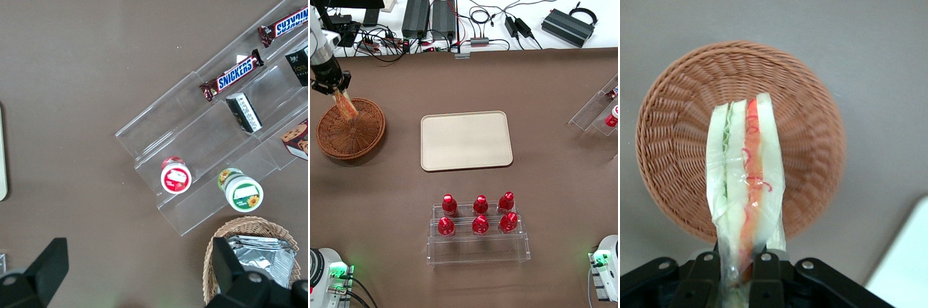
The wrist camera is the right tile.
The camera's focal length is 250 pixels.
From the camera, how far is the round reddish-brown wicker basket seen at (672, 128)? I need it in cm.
37.9
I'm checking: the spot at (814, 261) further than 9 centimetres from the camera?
yes
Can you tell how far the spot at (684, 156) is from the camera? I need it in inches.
15.3
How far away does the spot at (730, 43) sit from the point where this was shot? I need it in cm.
31.0
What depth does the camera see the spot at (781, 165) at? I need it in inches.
6.0
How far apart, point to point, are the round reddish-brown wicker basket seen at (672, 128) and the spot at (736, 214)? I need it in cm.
28.9
